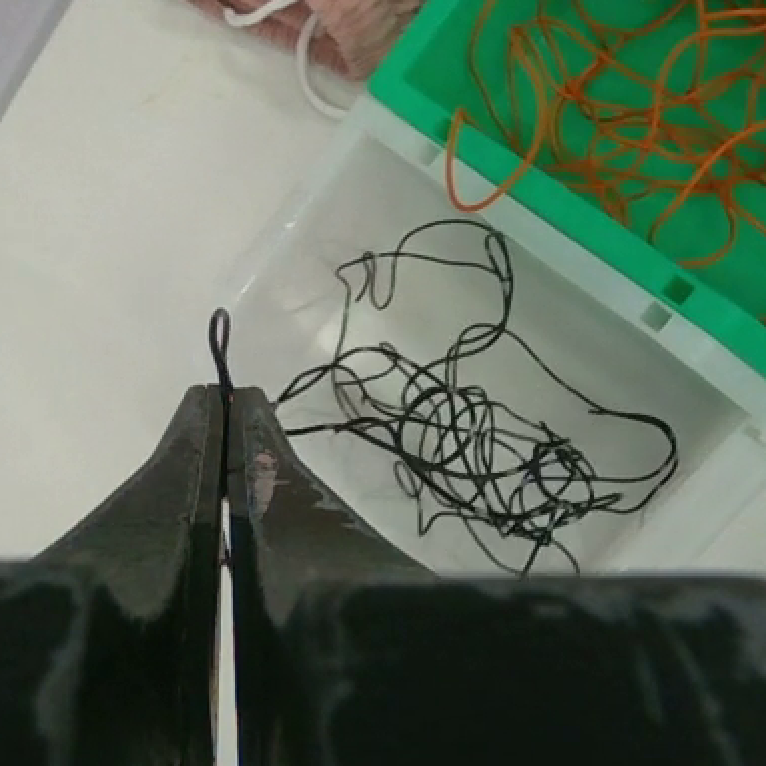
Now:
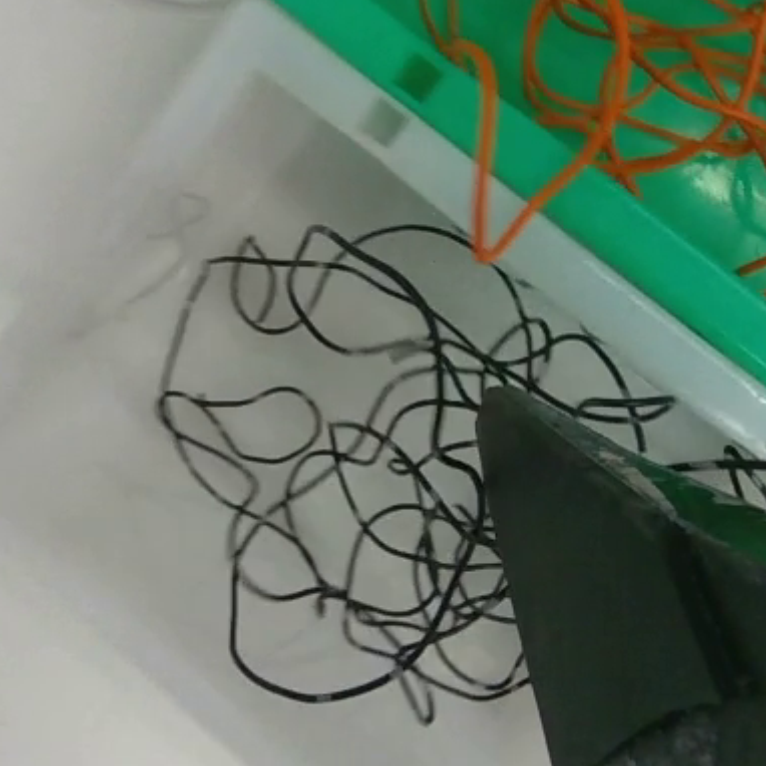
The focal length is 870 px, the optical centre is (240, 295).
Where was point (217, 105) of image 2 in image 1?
[344, 151]
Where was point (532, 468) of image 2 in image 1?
on the gripper
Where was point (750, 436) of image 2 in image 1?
[630, 312]
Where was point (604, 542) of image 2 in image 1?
on the gripper
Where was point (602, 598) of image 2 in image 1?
on the gripper
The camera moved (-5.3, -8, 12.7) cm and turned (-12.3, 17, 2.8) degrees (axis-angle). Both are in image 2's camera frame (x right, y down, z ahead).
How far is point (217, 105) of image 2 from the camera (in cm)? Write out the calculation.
In image 1: (344, 151)
Lens distortion: small
Without the rotation = (344, 151) rotated by (12.3, -17, -2.8) degrees = (69, -54)
Parallax in y = -54 − 105 = -159 px
Pixels from centre = -54 − 295 = -349 px
Depth = (focal length × move down − pixels from centre × move ahead) ÷ parallax = (870 × (-8) − (-349) × 12.7) ÷ (-159) = (-6960 − (-4432.3)) ÷ (-159) = -2527.7 ÷ (-159) = 15.9 cm
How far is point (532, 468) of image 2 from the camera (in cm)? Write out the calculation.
In image 1: it moves with the camera, so can't triangulate
Depth ≈ 12.2 cm
